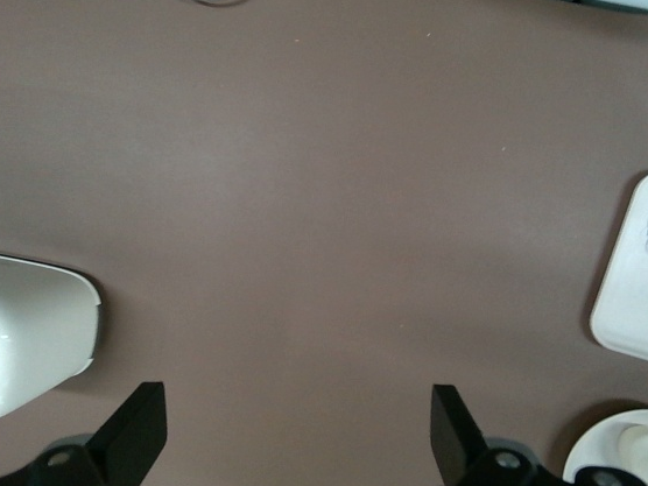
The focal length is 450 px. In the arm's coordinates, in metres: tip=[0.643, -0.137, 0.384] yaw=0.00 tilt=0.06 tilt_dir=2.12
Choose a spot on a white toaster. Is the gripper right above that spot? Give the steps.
White toaster: pixel (14, 345)
Spot straight below the gripper: (329, 280)
Gap right in the image ≈ -0.291 m
Gap up in the image ≈ -0.038 m
Image right, in the arm's axes = (cos(yaw), sin(yaw)) = (cos(0.00), sin(0.00)) = (1.000, 0.000)
Image up, in the arm's axes = (-sin(yaw), cos(yaw)) = (0.000, 1.000)
Move = gap right × image right + gap up × image up = -0.291 × (1.000, 0.000) + (-0.038) × (0.000, 1.000) = (-0.291, -0.038) m
Target = tip + move = (0.643, -0.137) + (-0.291, -0.038) = (0.352, -0.175) m
Length of the move = √((-0.291)² + (-0.038)²) = 0.293 m
Lined up (within 0.02 m)? 0.293 ≥ 0.02, so no
